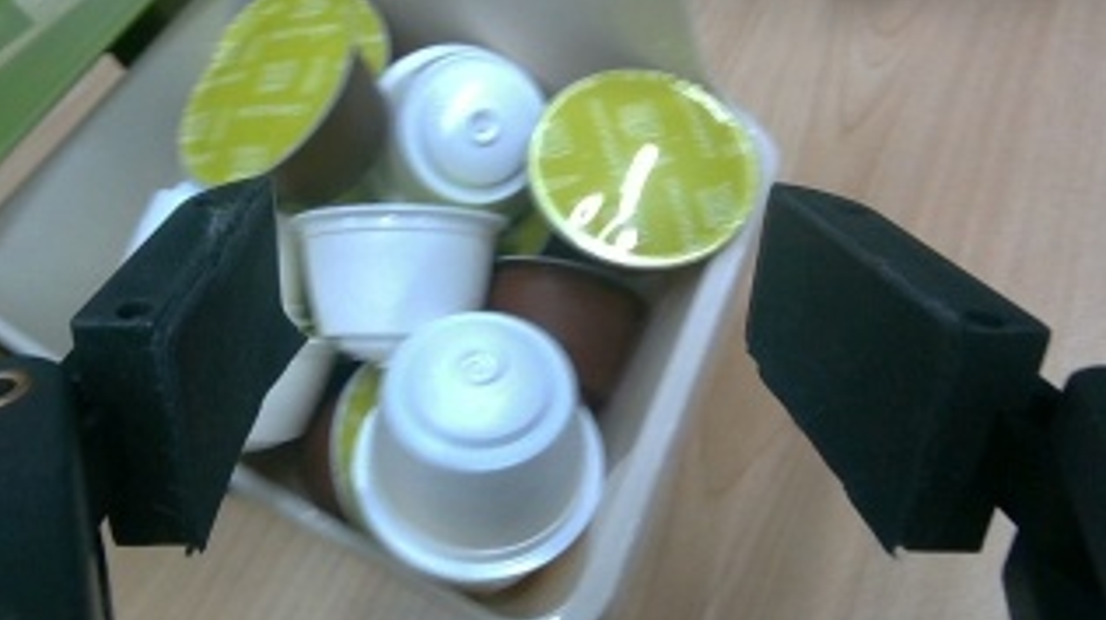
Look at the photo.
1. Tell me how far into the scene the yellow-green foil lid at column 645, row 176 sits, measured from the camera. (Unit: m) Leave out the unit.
0.175
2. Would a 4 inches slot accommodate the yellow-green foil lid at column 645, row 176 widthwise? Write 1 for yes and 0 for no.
1
